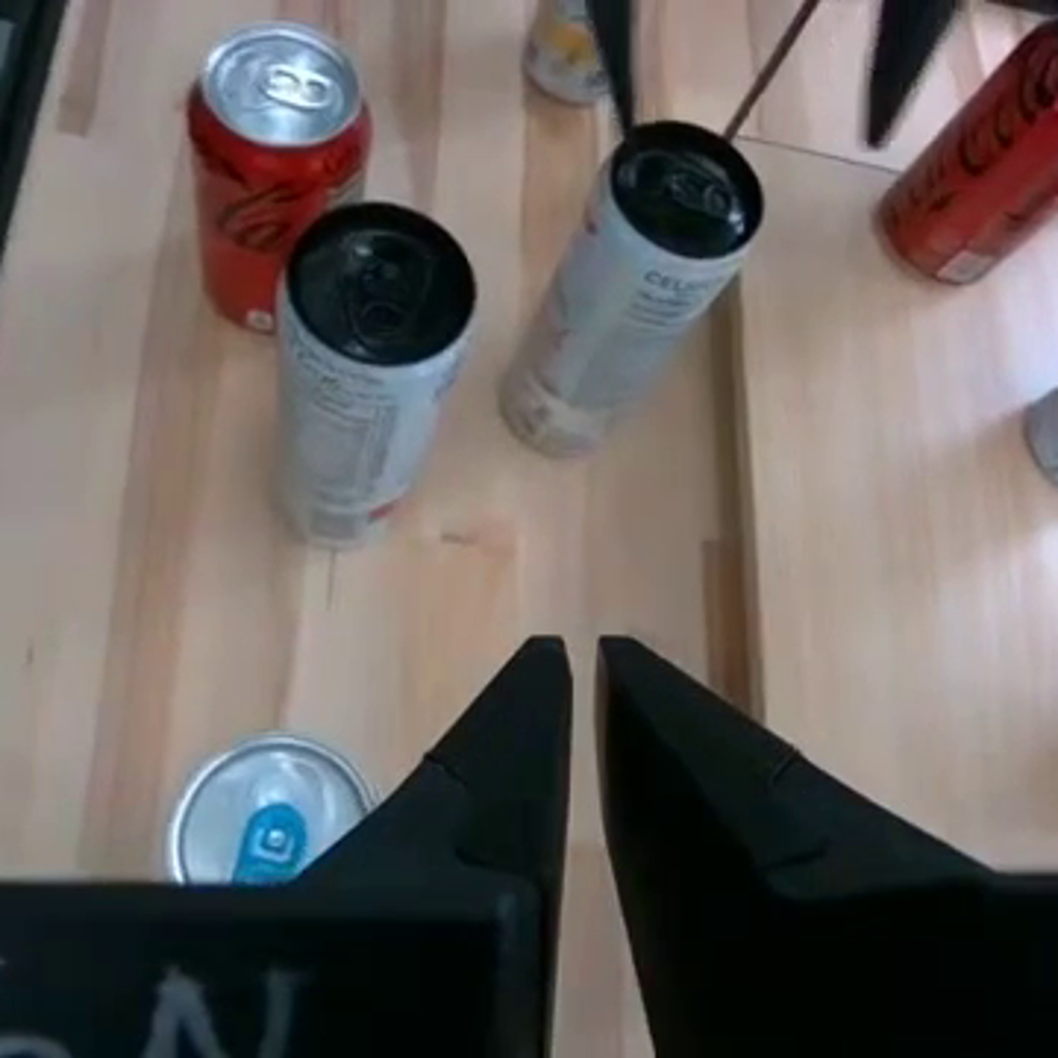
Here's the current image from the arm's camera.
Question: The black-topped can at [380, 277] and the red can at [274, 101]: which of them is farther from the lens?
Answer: red can

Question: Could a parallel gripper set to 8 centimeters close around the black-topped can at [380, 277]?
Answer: Yes.

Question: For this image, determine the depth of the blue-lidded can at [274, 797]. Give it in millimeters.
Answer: 238

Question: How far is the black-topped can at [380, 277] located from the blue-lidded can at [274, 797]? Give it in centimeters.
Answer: 14.4

